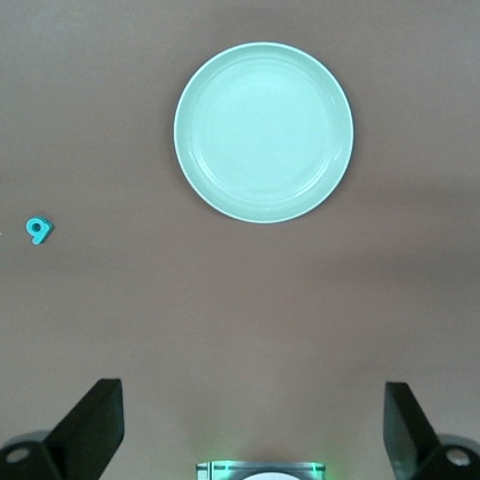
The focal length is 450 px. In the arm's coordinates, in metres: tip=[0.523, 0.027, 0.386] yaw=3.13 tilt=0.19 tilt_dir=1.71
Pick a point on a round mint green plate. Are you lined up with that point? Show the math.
Round mint green plate: pixel (263, 121)
Where the gripper would land: (265, 184)
Error right in the image ≈ -0.002 m
Error up in the image ≈ 0.074 m
Image right, in the arm's axes = (cos(yaw), sin(yaw)) = (cos(3.13), sin(3.13)) = (-1.000, 0.012)
Image up, in the arm's axes = (-sin(yaw), cos(yaw)) = (-0.012, -1.000)
Move = error right * image right + error up * image up = -0.002 * (-1.000, 0.012) + 0.074 * (-0.012, -1.000) = (0.001, -0.074) m
New position = tip + move = (0.523, 0.027) + (0.001, -0.074) = (0.524, -0.047) m
Length of the move = sqrt(0.001^2 + (-0.074)^2) = 0.074 m
Lined up (within 0.02 m)? 0.074 >= 0.02, so no
